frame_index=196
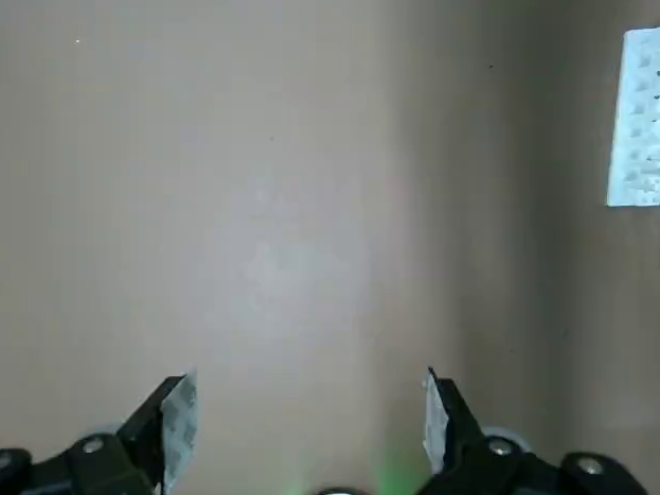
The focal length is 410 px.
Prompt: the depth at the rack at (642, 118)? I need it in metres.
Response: 0.524 m, roughly.

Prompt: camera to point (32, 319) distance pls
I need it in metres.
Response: I'd say 0.637 m.

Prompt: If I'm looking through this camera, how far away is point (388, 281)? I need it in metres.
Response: Depth: 0.597 m.

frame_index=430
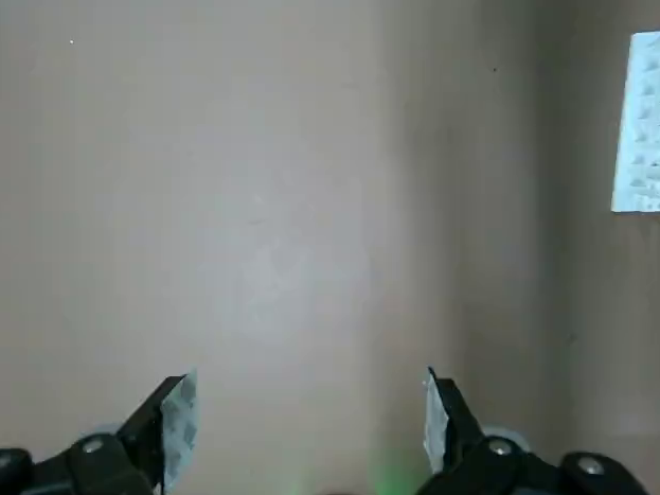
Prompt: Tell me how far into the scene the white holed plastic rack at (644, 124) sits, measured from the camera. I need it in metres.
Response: 0.516 m or so.

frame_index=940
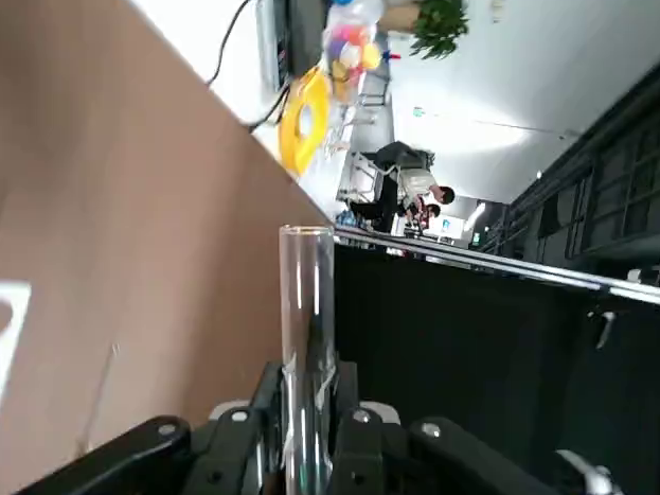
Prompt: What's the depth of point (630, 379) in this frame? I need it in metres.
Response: 1.165 m from the camera.

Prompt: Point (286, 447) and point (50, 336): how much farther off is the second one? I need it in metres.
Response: Roughly 0.216 m.

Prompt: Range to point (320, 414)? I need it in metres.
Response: Roughly 0.142 m.

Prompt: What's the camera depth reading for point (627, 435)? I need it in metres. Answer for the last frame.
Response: Looks like 1.147 m.

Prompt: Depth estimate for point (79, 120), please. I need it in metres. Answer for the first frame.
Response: Point (79, 120) sits about 0.565 m away.

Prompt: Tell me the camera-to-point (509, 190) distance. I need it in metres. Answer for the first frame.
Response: Roughly 0.560 m from the viewpoint.

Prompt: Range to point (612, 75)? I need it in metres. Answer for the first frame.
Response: Estimated at 0.521 m.

